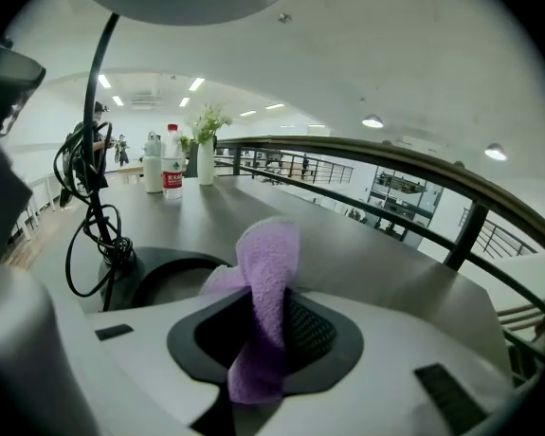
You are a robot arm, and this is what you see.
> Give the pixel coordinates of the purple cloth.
(269,260)
